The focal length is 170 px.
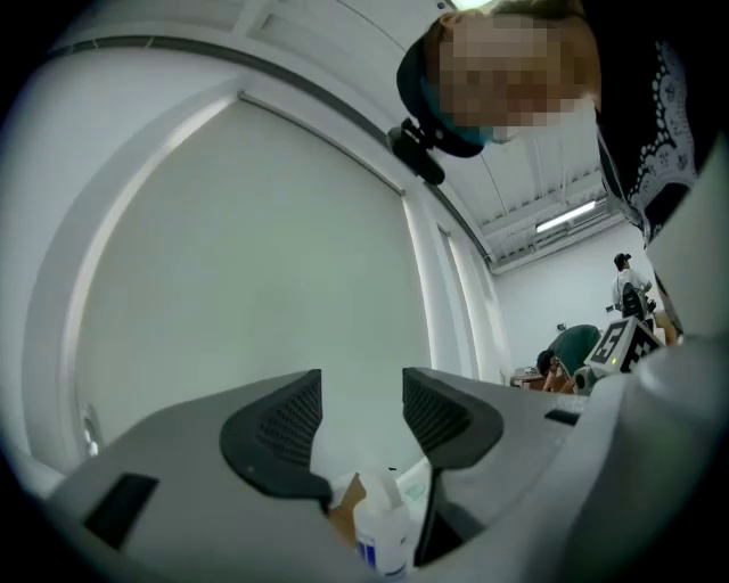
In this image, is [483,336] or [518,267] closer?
[483,336]

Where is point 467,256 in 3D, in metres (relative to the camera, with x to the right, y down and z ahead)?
(1.372, -0.461, 2.093)

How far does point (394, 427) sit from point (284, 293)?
0.778 m

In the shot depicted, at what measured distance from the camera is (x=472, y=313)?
1.895 m

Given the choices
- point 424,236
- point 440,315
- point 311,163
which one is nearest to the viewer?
point 311,163

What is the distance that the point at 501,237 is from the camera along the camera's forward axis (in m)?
2.946

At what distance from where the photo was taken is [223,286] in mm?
436

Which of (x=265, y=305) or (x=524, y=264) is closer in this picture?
(x=265, y=305)

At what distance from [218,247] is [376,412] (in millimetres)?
872

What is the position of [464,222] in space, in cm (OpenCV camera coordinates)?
(155.1, -107.9, 238.6)

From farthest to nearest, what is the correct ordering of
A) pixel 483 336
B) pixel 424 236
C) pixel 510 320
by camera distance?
pixel 510 320 → pixel 483 336 → pixel 424 236

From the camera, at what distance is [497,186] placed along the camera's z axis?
1872 millimetres

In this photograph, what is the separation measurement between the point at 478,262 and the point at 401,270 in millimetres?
2420

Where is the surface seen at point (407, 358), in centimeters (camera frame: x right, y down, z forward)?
(23.0, 37.2, 89.8)

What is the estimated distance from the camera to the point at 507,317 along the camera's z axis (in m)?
3.440

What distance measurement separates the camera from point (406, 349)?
912 millimetres

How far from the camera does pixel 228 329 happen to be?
0.413 meters

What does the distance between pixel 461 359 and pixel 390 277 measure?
706mm

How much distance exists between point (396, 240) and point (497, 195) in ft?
7.257

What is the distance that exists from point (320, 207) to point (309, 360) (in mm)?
708

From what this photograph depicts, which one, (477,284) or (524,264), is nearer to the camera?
(477,284)

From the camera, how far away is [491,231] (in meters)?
2.613

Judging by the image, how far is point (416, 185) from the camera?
1.570 m
